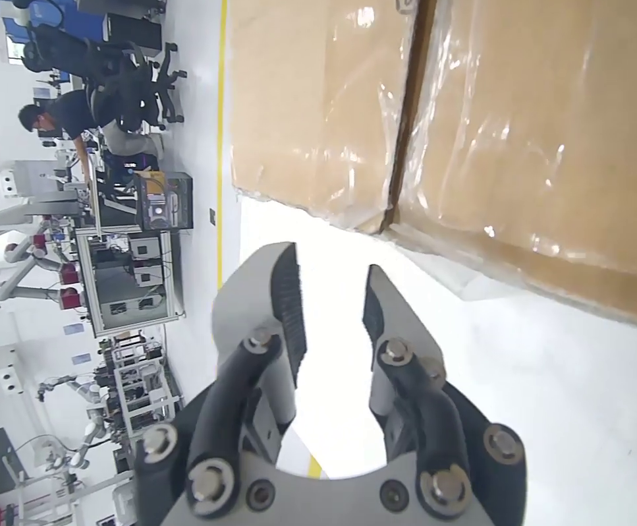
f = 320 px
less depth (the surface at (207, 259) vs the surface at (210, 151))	The surface at (210, 151)
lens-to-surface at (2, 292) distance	278 centimeters
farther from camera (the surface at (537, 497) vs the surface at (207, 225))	The surface at (207, 225)
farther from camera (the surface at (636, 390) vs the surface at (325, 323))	The surface at (325, 323)
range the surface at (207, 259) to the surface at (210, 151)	90 centimeters
